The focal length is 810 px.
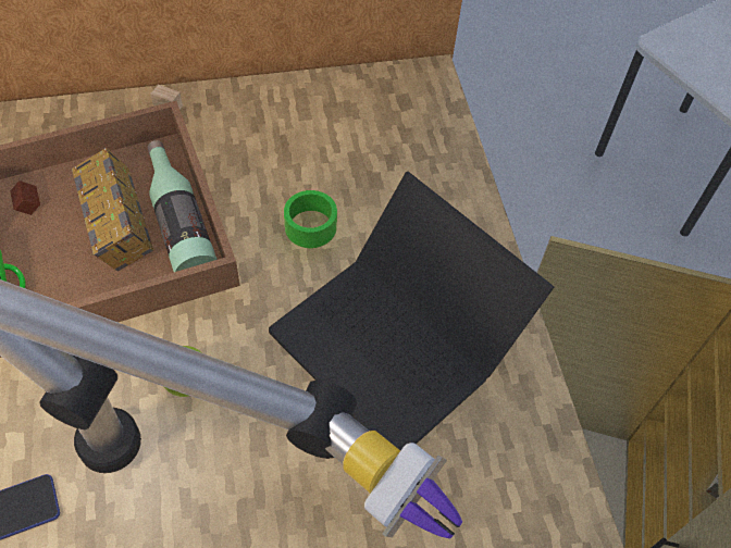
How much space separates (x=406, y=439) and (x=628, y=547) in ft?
3.289

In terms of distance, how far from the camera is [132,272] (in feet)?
4.595

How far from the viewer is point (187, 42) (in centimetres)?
160.9

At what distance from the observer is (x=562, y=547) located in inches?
46.20

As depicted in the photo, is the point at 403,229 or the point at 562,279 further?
the point at 562,279

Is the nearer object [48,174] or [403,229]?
[403,229]

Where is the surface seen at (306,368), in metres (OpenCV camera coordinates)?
(-0.096, 0.151, 1.303)

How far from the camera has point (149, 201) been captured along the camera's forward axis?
1.490 m

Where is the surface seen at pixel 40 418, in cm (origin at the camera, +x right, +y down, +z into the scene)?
(-50.8, 22.6, 124.5)

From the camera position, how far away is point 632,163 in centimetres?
268.3

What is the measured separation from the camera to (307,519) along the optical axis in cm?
117.8

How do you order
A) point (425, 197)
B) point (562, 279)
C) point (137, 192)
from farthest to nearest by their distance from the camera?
point (562, 279) > point (137, 192) > point (425, 197)

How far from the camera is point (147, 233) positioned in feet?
4.618

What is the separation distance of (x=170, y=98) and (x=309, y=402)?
80.4 cm

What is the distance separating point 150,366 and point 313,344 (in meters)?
0.382

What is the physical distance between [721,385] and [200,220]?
3.367 feet

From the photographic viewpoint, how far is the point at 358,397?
50.26 inches
